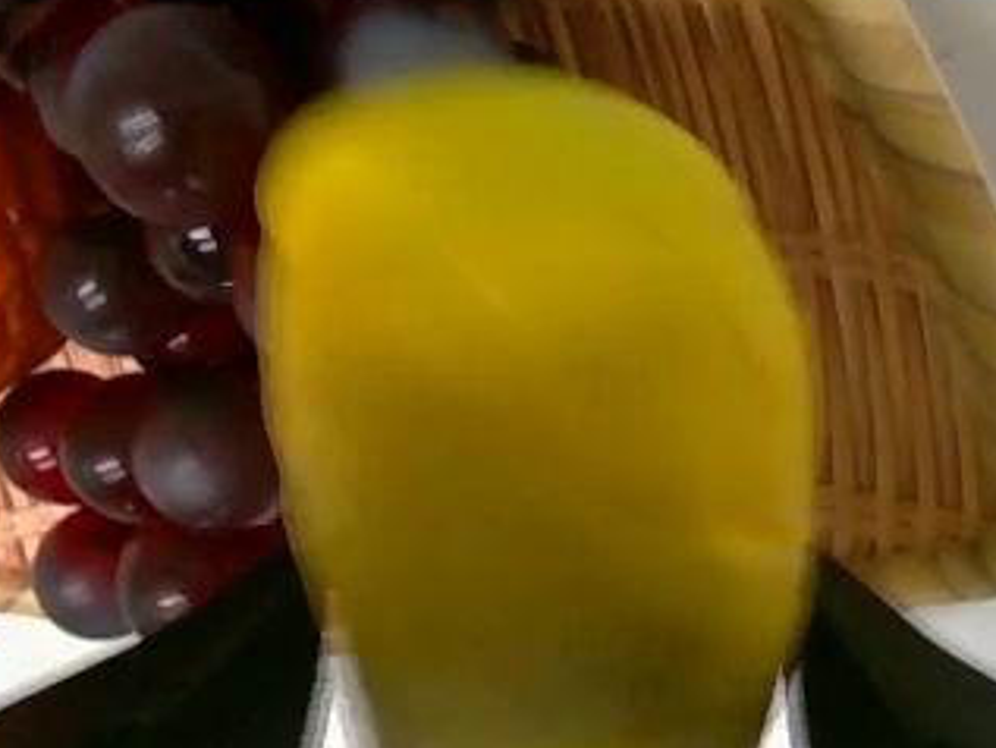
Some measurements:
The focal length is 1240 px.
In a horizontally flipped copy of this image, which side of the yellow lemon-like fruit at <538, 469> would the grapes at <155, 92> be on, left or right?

Right

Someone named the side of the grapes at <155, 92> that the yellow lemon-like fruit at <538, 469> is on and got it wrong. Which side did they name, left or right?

Left

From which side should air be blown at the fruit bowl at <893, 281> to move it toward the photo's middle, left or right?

Right

